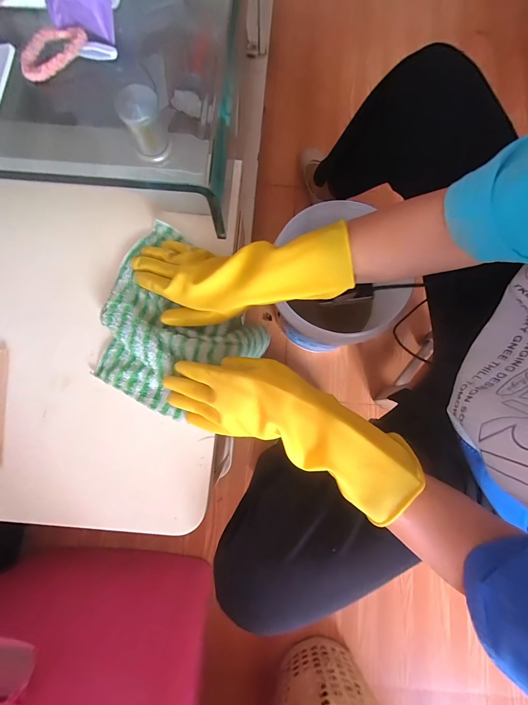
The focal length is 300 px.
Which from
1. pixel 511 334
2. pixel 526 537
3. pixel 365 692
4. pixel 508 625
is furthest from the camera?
pixel 365 692

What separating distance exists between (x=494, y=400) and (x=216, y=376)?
27.3 cm

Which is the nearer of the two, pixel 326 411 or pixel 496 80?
pixel 326 411

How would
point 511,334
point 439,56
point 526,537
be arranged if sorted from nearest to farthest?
point 526,537, point 511,334, point 439,56

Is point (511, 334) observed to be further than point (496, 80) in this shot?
No

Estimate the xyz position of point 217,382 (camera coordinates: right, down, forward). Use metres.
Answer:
(-0.049, 0.031, 0.308)

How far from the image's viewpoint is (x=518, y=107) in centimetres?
111.8

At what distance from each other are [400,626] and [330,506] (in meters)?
0.613

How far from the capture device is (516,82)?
1.048 meters

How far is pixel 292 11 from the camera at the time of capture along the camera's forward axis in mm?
903

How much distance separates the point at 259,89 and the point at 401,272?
2.834ft

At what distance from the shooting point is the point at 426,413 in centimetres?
43.0

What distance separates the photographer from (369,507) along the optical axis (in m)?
0.263

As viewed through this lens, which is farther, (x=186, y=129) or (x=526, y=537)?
(x=186, y=129)

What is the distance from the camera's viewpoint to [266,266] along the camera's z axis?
0.317 metres

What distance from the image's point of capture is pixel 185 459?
0.370 meters

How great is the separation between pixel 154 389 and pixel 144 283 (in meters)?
0.138

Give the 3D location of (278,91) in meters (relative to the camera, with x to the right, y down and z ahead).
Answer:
(0.047, -0.840, 0.955)

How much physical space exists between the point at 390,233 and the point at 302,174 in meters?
0.694

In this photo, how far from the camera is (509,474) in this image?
23.9cm

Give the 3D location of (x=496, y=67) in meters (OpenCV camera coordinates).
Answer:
(0.788, -0.965, 1.006)

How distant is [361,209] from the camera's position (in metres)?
0.542

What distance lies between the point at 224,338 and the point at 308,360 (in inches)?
16.25
